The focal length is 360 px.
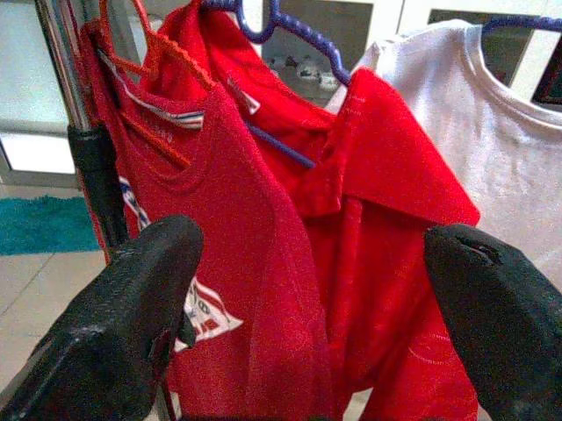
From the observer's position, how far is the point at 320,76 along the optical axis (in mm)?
947

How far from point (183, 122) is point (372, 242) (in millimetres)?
137

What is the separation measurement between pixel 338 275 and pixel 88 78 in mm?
224

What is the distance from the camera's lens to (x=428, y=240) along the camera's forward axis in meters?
0.102

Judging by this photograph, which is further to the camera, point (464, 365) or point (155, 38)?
point (155, 38)

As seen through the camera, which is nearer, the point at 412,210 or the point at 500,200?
the point at 412,210

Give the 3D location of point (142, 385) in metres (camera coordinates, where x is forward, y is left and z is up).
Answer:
(0.065, 0.026, -0.031)

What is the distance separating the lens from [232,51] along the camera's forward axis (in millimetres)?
280

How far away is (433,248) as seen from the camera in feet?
0.323

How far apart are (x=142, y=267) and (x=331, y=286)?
0.183 m

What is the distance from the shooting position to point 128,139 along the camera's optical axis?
277 millimetres

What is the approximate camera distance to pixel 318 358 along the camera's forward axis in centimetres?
22.0

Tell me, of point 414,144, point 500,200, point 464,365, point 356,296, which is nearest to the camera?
point 464,365

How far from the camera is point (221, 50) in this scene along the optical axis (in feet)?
0.909

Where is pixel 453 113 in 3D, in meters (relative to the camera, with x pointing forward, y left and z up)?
(0.320, -0.152, 0.089)

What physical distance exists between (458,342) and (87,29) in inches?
11.06

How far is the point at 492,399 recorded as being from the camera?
7.2 cm

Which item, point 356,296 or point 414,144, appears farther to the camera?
point 356,296

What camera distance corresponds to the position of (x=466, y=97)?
0.310 metres

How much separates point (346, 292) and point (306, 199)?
6.6cm

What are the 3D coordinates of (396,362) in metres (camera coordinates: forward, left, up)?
(0.237, -0.074, -0.100)

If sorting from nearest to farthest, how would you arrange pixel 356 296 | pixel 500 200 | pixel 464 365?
1. pixel 464 365
2. pixel 356 296
3. pixel 500 200
